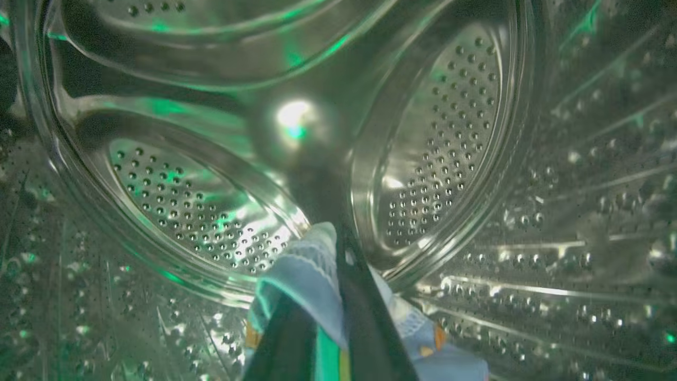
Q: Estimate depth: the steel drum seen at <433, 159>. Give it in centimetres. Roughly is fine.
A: 33
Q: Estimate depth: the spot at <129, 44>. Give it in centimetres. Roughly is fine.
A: 22
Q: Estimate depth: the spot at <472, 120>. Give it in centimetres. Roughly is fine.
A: 31
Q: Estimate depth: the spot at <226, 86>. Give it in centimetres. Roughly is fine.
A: 26
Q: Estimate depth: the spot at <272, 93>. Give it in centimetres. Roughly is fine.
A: 26
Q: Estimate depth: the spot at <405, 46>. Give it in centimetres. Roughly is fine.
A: 26
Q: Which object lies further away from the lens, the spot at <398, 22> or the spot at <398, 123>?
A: spot at <398, 123>
